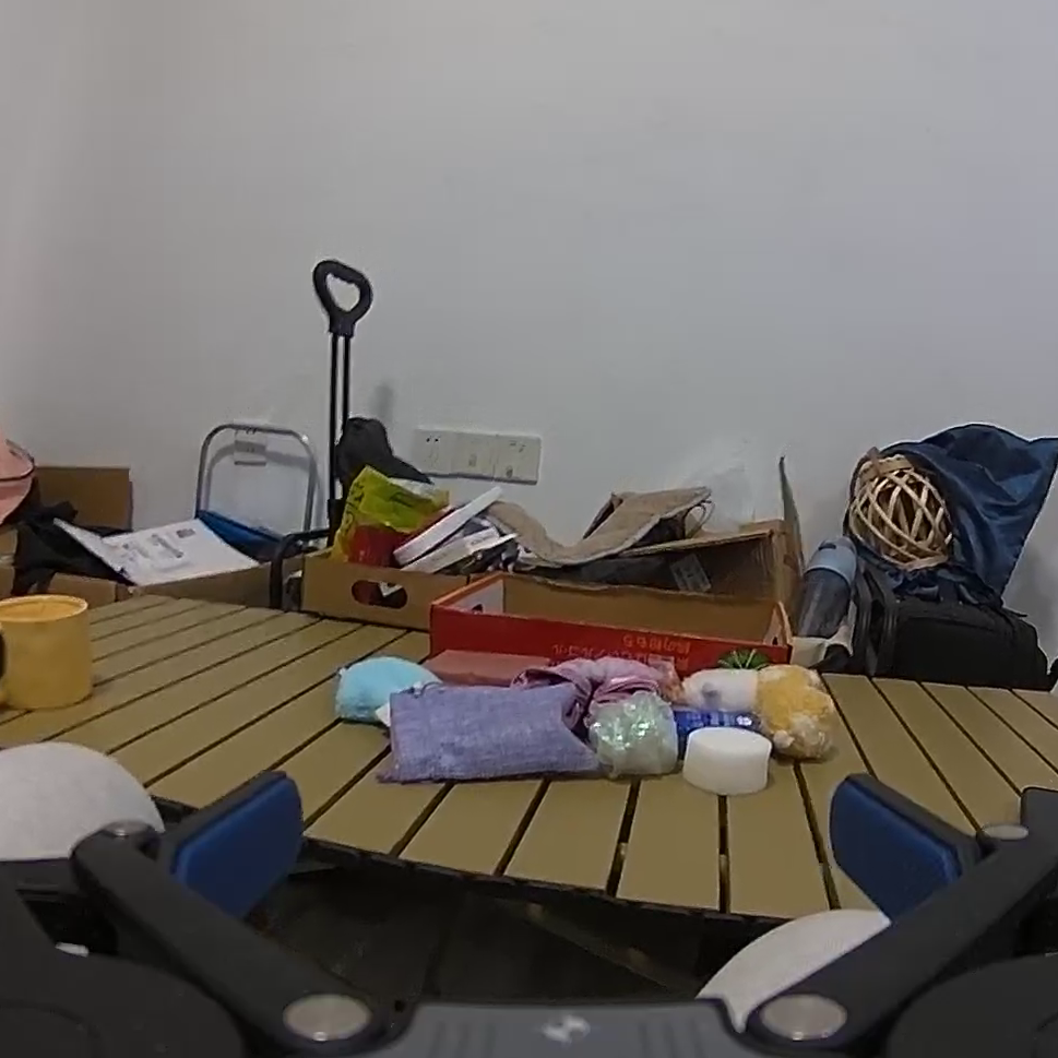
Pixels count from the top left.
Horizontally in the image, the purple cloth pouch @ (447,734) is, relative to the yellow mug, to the right.
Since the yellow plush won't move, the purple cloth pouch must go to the right in the image to meet it.
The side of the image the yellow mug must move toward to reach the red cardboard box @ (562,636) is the right.
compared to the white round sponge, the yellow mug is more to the left in this shot.
